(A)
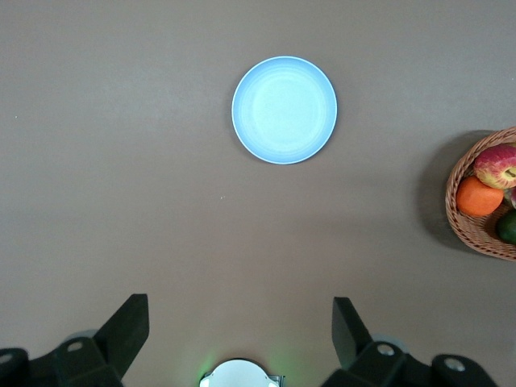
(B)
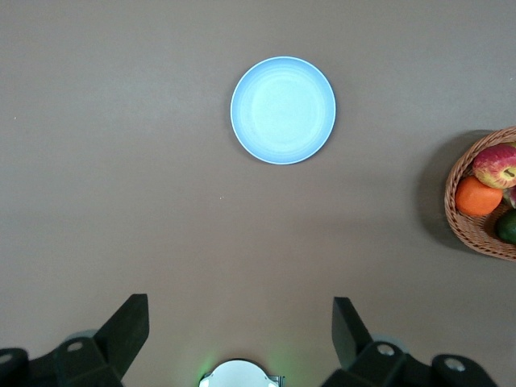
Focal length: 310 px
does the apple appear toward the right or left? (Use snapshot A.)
Right.

